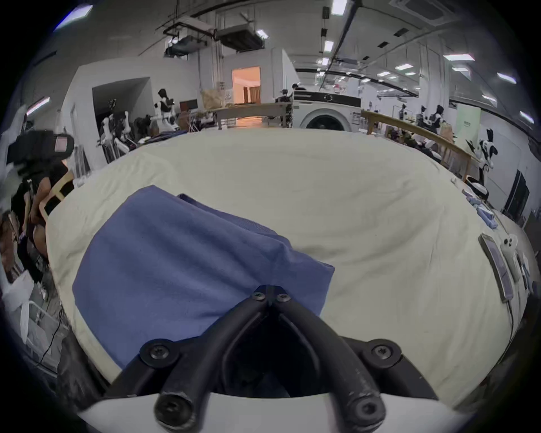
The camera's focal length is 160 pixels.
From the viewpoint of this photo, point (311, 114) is one hundred thirteen centimetres away.
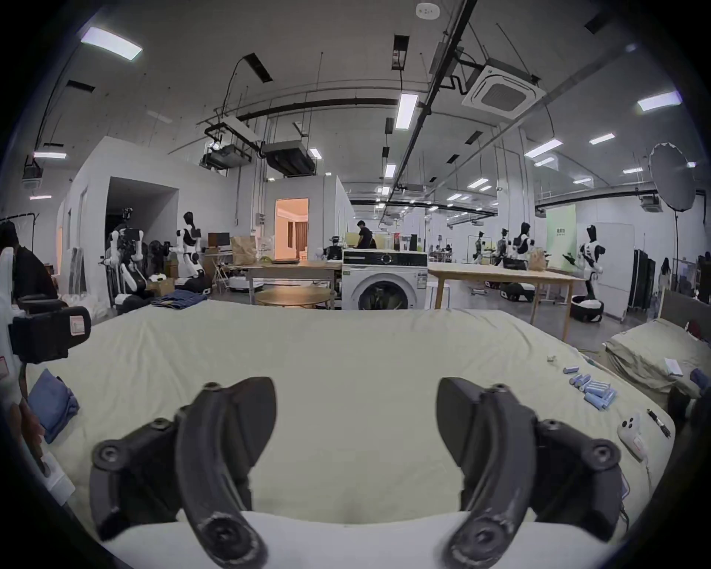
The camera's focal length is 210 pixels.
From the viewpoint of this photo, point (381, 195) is eight hundred ten centimetres away.
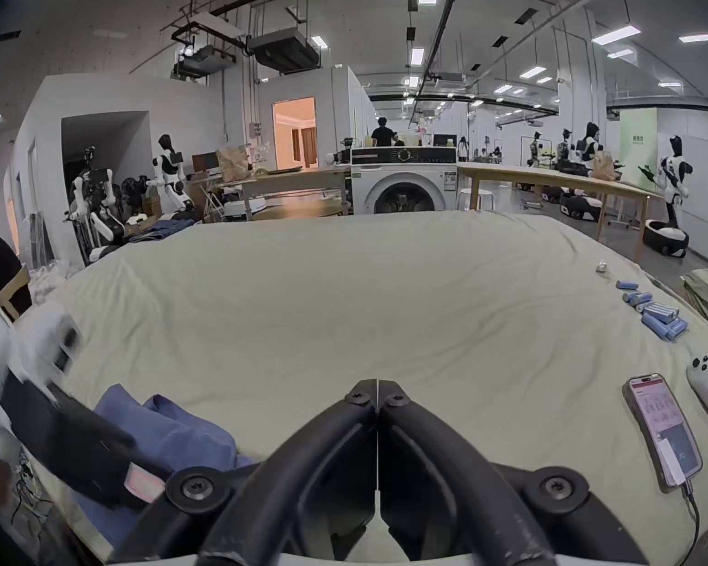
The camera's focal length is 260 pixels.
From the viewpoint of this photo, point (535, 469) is fifteen centimetres away.
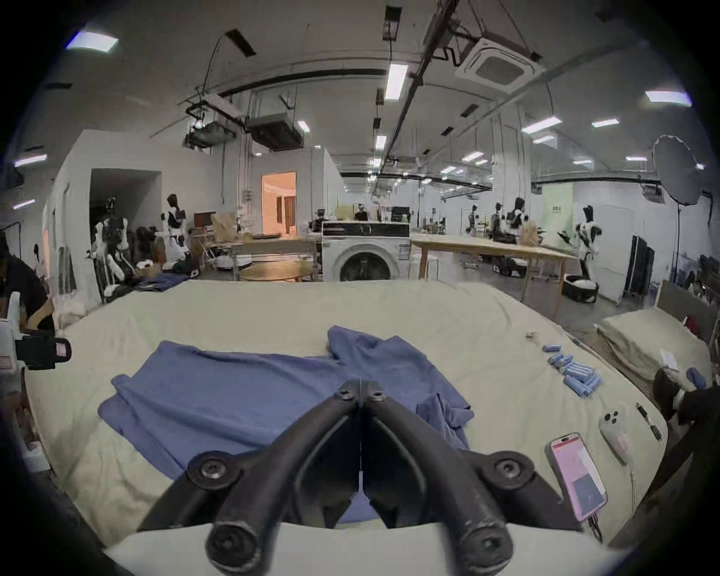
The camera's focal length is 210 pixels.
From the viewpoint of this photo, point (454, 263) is four hundred fifty-eight centimetres away.
